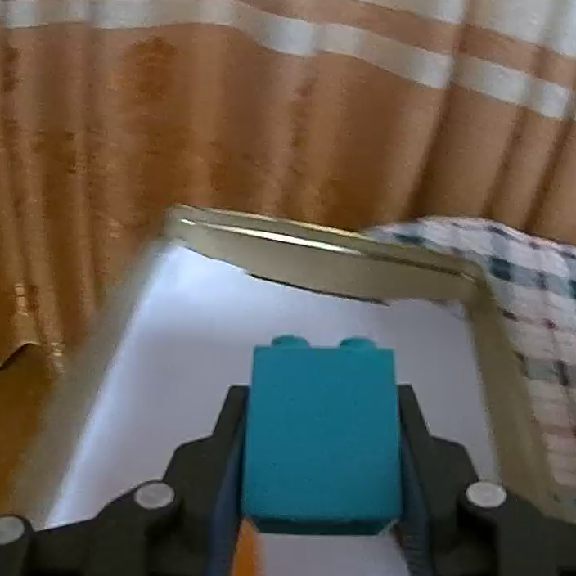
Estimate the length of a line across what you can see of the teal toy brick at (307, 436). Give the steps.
Real span ≈ 3.1 cm
Edges: (244, 436), (400, 436)
Span in the image = 400 - 244 = 156 px
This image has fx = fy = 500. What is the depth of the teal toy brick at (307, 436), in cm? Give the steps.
Distance = focal length · real span / span in the image = 500 · 3.1 / 156 = 9.9 cm
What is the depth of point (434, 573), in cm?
6.6
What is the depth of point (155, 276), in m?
0.281
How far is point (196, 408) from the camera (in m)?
0.228
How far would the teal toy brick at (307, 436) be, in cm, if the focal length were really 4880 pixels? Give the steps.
Distance = focal length · real span / span in the image = 4880 · 3.1 / 156 = 97.0 cm
